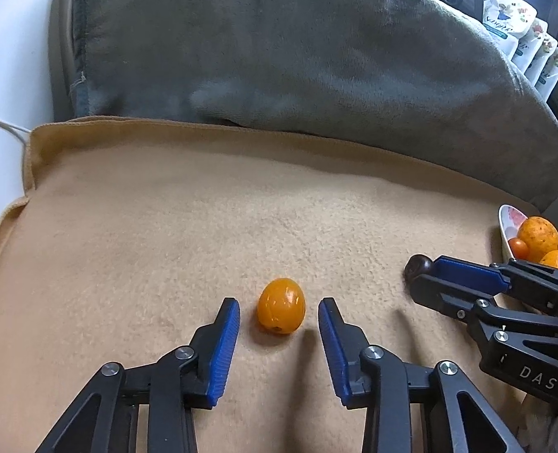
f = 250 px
Query: Depth of pixel 198,173 from the viewer?
Result: approximately 17.9 centimetres
Query: Pixel 287,179 is further than pixel 76,320 by how much?
Result: approximately 9.9 centimetres
Query: Estimate the distance that separates pixel 452,119 and pixel 352,392.
Result: approximately 24.9 centimetres
Query: What depth does the camera see pixel 352,392 at?
Result: approximately 6.2 centimetres
Query: Find the depth of pixel 288,439.
Result: approximately 8.6 centimetres
Query: If I'm looking through this camera, how far away is pixel 452,119?
Result: approximately 19.0 centimetres
Query: the depth at pixel 256,49?
Result: approximately 15.9 centimetres
